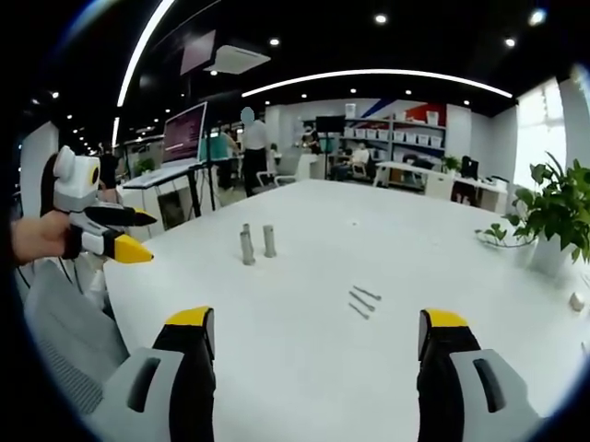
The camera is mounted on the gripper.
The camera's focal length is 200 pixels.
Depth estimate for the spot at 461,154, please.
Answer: 377.6 cm
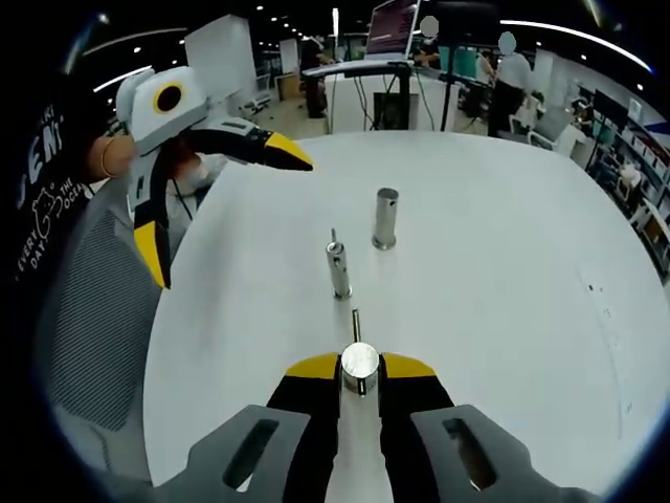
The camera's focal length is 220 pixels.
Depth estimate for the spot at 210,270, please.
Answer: 23.0 cm
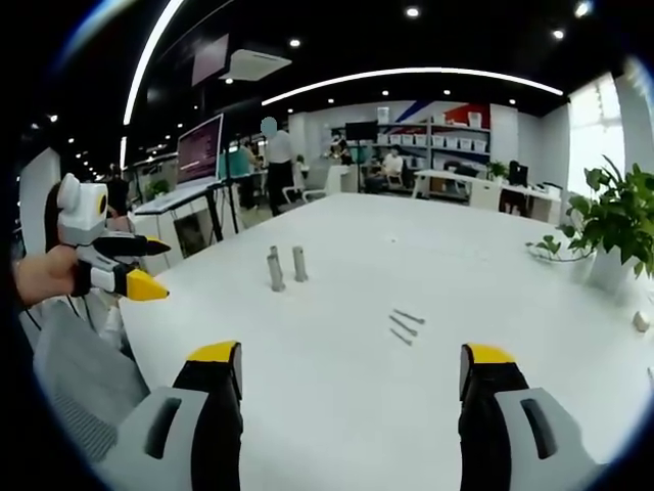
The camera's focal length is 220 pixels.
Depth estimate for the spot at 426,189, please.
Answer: 432.3 cm
